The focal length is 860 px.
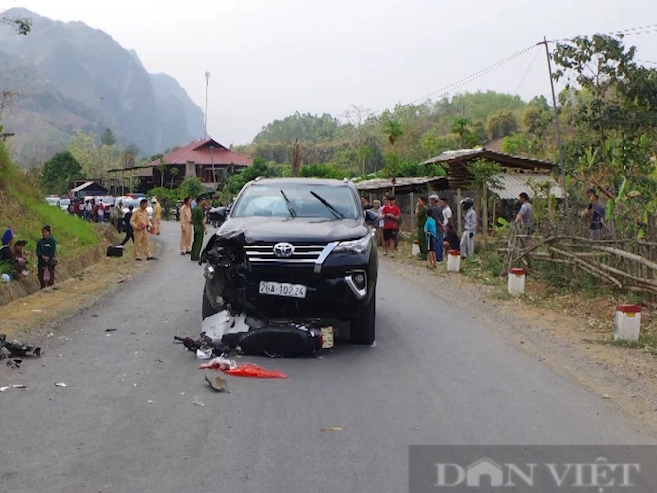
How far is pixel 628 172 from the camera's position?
1006 inches

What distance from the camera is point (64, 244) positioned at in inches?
876

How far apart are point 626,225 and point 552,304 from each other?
1.69 meters

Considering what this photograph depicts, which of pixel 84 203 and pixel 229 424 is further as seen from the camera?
pixel 84 203

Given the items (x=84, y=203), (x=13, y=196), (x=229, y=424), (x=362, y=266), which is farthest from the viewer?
(x=84, y=203)

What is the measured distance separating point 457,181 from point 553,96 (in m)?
3.85

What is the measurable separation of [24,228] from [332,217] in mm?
12841

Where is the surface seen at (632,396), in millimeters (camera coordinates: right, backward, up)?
(2551, -7533, -1265)

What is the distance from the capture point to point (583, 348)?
32.6 ft

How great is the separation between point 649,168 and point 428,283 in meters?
12.3

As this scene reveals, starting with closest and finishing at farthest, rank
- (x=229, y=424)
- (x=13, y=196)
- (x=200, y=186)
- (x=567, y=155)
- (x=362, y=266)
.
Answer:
(x=229, y=424) → (x=362, y=266) → (x=13, y=196) → (x=567, y=155) → (x=200, y=186)

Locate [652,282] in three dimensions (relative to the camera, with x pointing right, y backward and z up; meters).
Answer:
(4.09, -11.35, -0.45)

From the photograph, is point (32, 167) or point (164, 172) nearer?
point (32, 167)

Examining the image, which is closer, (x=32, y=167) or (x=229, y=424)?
(x=229, y=424)

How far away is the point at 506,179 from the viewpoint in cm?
3198

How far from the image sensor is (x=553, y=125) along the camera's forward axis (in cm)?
4882

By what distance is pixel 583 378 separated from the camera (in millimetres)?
8181

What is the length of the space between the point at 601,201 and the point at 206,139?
60.8 m

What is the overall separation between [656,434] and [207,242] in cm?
506

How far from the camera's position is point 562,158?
79.3 ft

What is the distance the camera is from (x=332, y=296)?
879 cm

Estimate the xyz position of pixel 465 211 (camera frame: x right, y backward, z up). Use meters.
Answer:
(3.29, -21.28, 0.85)

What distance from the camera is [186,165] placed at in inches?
2803
